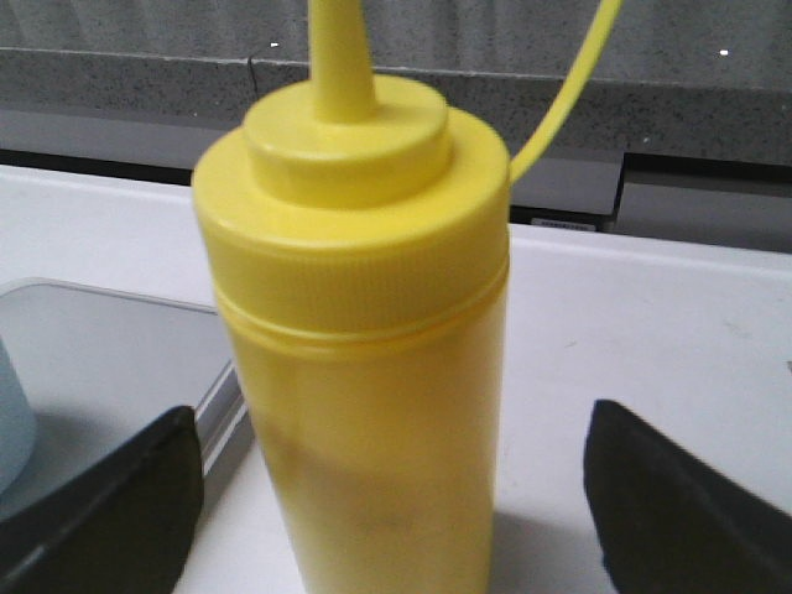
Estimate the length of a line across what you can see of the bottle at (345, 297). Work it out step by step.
Physical size ≈ 5.5 cm
Endpoints: (217, 297), (504, 297)
Apparent size = 504 − 217 = 287 px
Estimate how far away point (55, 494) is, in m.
0.082
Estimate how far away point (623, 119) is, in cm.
32.3
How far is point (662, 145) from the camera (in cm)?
32.5
